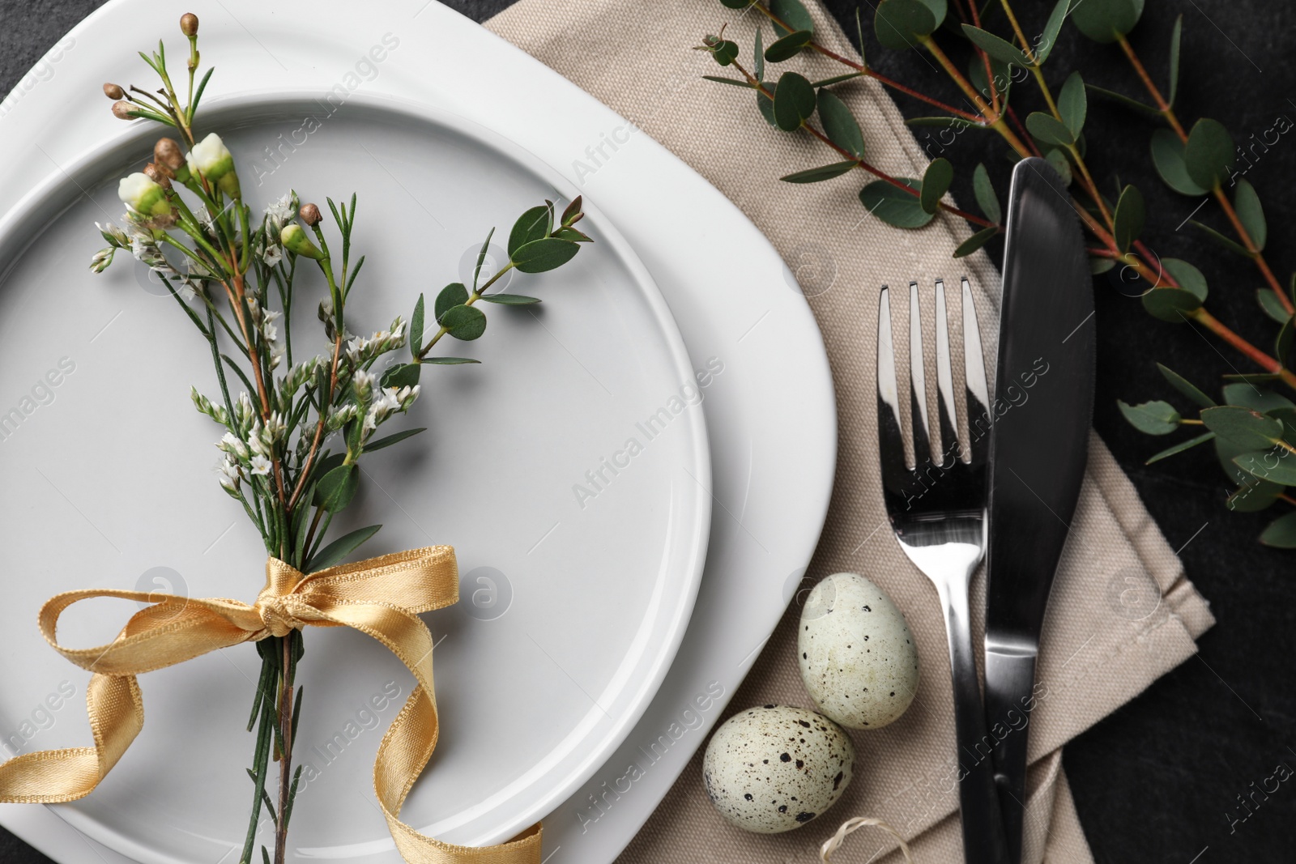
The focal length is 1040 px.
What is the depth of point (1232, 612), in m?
0.246
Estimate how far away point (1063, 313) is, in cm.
22.3
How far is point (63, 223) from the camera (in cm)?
19.7
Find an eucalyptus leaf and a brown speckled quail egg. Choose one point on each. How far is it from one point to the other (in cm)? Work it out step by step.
Eucalyptus leaf: pixel (820, 172), depth ≈ 22.2 cm
Brown speckled quail egg: pixel (855, 653), depth ≈ 21.0 cm
Offset in the image plane ≈ 10.0 cm
Depth offset = 22.2 − 21.0 = 1.2 cm
Straight-line distance = √(offset in the image plane² + depth offset²) = √(10.0² + 1.2²) = 10.1 cm
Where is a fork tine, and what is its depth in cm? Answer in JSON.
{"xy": [888, 404], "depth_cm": 22.5}
